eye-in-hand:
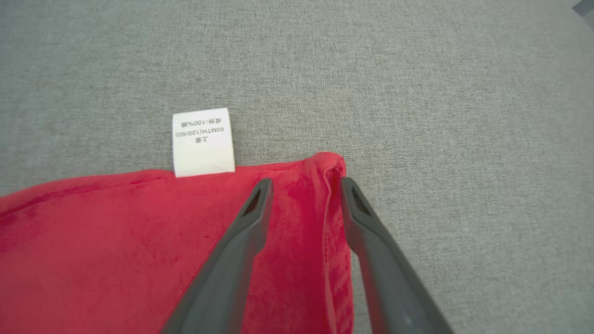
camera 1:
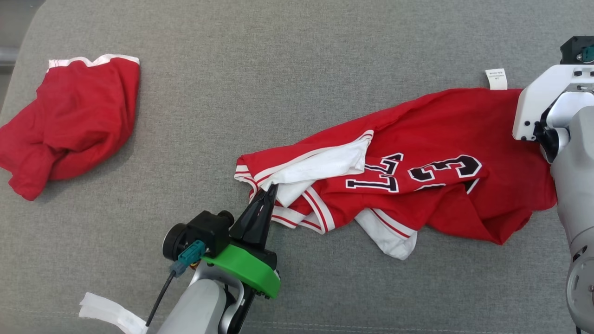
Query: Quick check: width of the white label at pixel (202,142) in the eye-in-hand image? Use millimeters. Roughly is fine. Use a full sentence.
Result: The span of the white label at pixel (202,142) in the eye-in-hand image from edge to edge is 27 millimeters.
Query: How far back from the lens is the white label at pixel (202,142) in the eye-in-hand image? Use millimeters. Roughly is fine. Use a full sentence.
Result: The range from the camera to the white label at pixel (202,142) in the eye-in-hand image is 107 millimeters.
